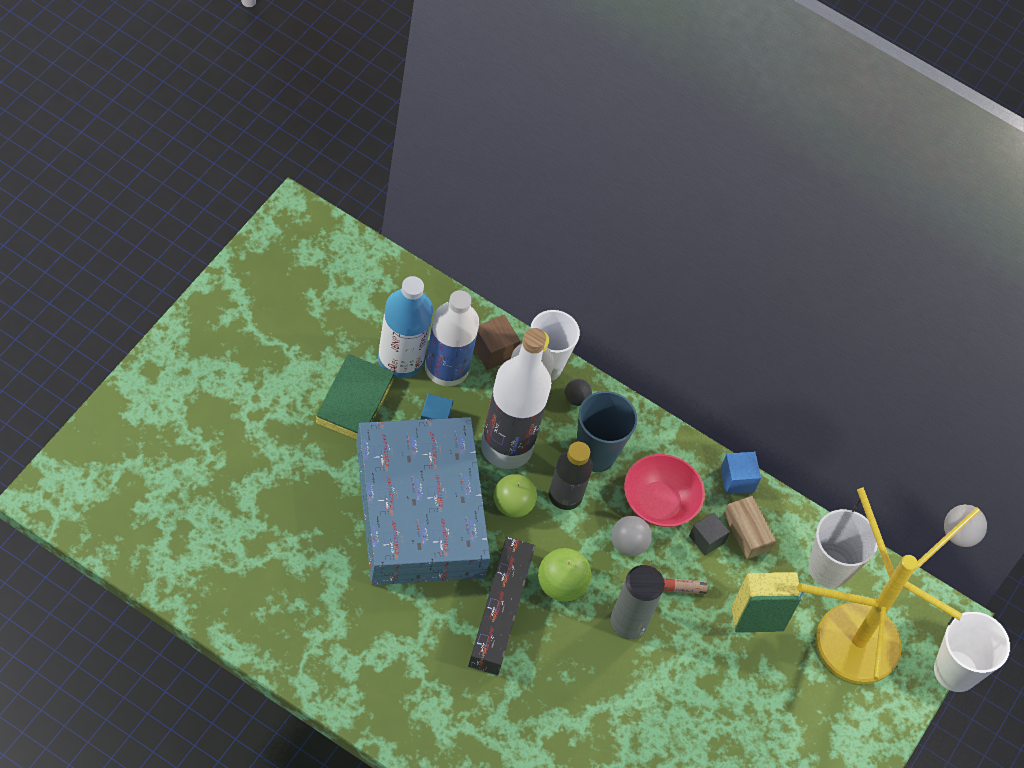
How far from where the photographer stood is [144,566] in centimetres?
313.2

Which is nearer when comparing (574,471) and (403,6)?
(574,471)

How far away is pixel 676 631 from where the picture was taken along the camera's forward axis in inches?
125.36

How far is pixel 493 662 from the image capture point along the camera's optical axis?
3086 mm

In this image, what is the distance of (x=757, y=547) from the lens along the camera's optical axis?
323.0 centimetres

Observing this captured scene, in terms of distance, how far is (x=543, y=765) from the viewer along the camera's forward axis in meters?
3.060

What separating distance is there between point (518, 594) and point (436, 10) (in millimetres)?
979

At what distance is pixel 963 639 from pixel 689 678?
1.230 ft

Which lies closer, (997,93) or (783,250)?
(783,250)

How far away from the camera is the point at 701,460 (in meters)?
3.327

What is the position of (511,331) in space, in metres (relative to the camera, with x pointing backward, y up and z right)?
(-3.339, 0.076, -0.001)

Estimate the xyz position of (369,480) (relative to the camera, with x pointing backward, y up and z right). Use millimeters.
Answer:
(-3171, -133, -197)

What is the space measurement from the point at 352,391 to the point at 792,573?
68.5cm

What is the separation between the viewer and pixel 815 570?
3.127 m

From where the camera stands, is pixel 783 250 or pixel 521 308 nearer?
pixel 783 250

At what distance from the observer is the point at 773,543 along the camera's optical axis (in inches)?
127.67

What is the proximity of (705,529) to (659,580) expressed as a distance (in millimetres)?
185

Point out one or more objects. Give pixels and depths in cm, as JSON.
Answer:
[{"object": "ball", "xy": [969, 529], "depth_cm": 304.6}, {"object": "cube", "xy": [740, 472], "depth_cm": 327.5}]
